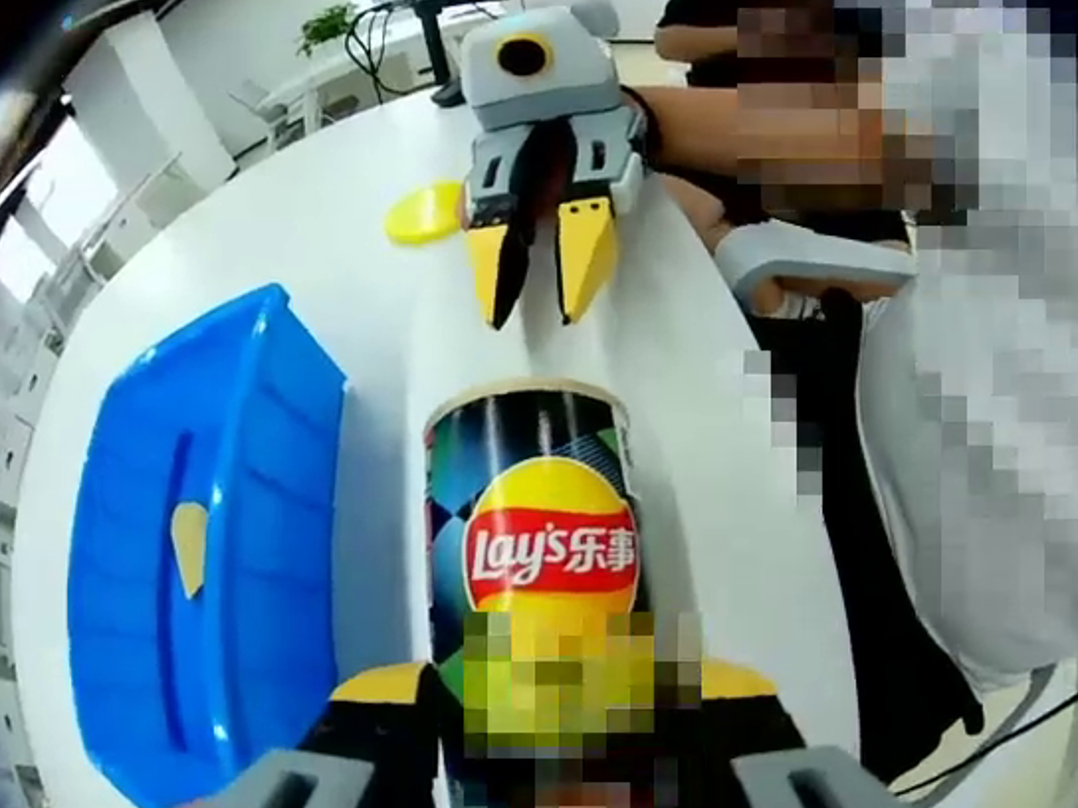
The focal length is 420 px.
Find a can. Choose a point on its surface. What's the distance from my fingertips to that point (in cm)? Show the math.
Where the fingertips would meet: pixel (544, 627), depth: about 12.4 cm
Can: pixel (532, 521), depth: about 10.0 cm
Forward = object depth - fingertip depth = 10.0 - 12.4 = -2.4 cm
Right of the fingertips: about -0.2 cm
Down from the fingertips: about -3.7 cm
Total distance = sqrt(forward^2 + right^2 + down^2) = sqrt((-2.4)^2 + (-0.2)^2 + (-3.7)^2) = 4.4 cm
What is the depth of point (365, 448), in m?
0.18
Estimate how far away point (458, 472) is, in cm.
10.9
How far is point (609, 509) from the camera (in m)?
0.11
